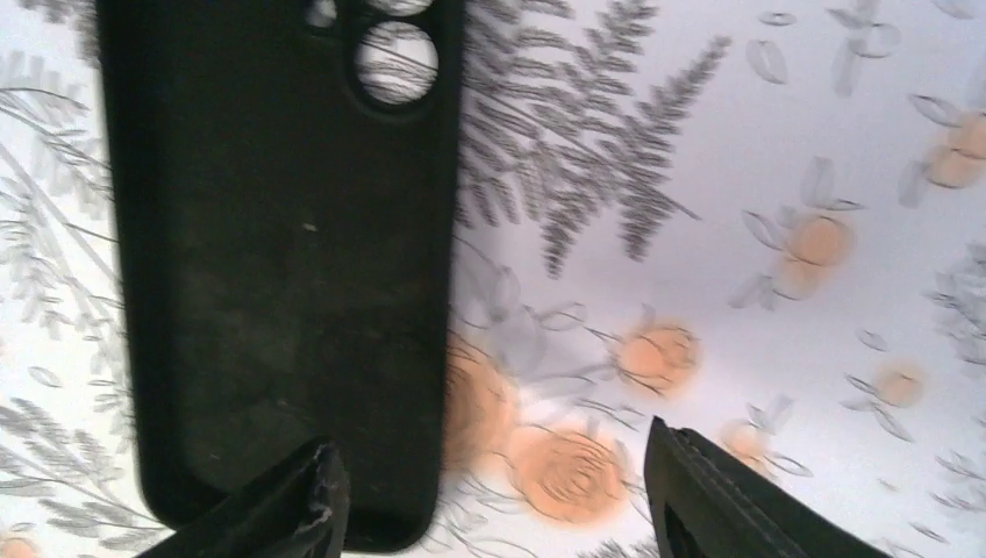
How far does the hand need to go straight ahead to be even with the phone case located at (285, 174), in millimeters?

Looks like 40mm.

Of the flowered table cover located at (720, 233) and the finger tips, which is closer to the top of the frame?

The flowered table cover located at (720, 233) is nearer the top of the frame than the finger tips.

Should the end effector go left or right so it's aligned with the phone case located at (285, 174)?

My answer: left.

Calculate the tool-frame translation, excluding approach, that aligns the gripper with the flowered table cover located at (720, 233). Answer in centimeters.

It's 4.8cm to the right and 3.4cm up in the gripper's frame.

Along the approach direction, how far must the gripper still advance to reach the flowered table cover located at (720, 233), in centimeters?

Around 3.6cm to go.

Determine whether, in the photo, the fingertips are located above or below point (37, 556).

The fingertips appear above point (37, 556) in the photo.

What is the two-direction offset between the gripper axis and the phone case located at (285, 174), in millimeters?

To line the gripper up with the phone case located at (285, 174) in its own frame, it should move 51mm to the left and 45mm up.

